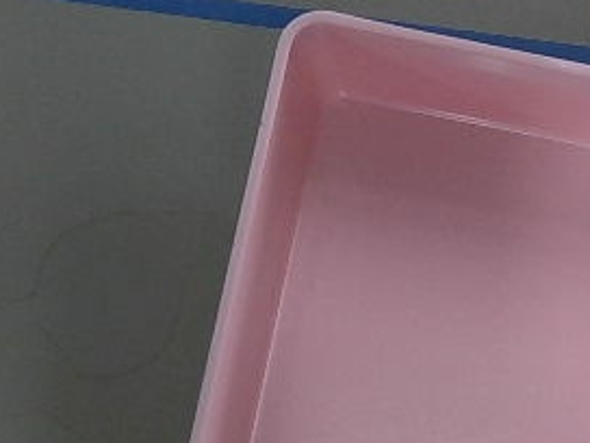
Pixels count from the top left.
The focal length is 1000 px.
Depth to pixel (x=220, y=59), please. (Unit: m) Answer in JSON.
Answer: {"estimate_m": 0.449}
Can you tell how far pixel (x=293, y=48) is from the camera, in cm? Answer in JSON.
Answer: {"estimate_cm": 34.6}
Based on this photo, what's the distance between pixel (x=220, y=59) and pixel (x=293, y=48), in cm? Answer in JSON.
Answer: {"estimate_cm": 10.8}
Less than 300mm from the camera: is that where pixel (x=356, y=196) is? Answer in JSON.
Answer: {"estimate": false}
